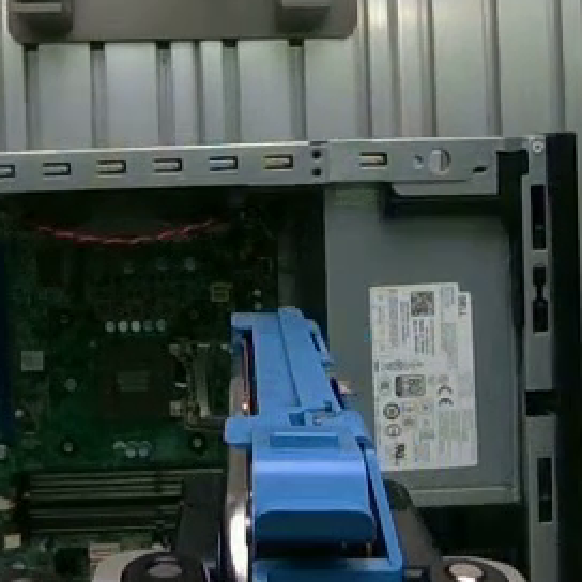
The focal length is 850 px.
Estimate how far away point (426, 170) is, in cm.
33.9
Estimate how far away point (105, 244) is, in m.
0.490
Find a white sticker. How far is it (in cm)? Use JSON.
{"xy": [420, 322], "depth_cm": 35.4}
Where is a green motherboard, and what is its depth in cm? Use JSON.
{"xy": [48, 347], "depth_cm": 49.1}
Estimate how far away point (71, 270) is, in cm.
49.1
